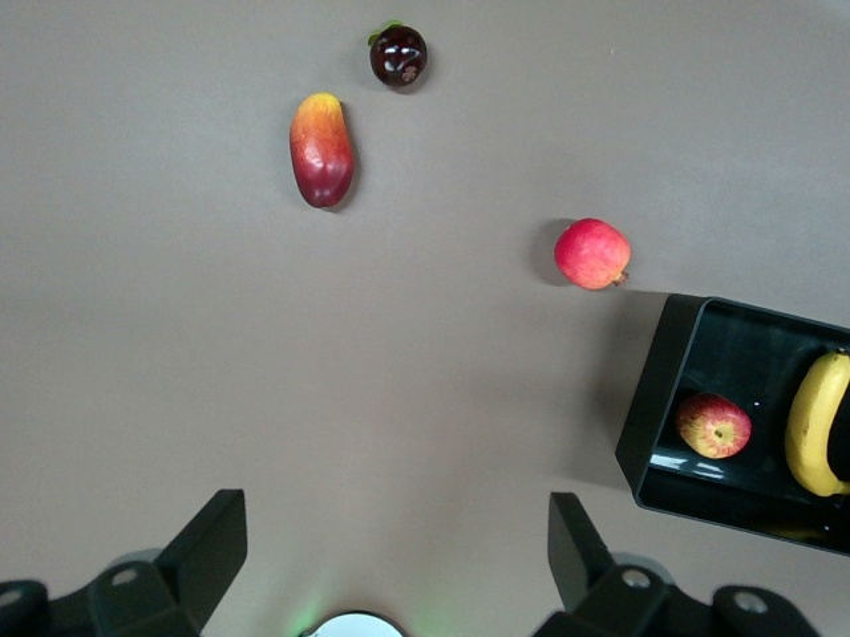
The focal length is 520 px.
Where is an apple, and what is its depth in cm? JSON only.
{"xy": [713, 425], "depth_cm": 58.4}
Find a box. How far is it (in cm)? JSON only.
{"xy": [654, 413], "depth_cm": 57.1}
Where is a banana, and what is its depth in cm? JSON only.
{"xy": [817, 422], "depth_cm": 60.2}
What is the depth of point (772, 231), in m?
0.60
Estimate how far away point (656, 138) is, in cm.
58.2
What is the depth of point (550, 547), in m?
0.15
